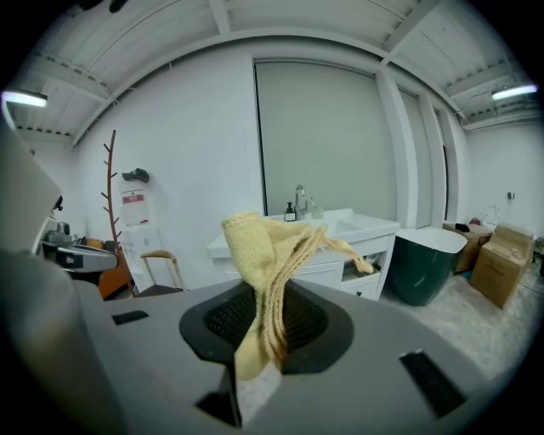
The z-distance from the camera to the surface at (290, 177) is 1.146 m.
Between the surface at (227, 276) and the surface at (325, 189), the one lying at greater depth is the surface at (325, 189).
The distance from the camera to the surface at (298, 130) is 1.082 m.
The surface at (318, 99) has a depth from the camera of 1.030 m.
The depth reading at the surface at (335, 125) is 1.078 m.
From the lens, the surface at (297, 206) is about 0.947 m away.
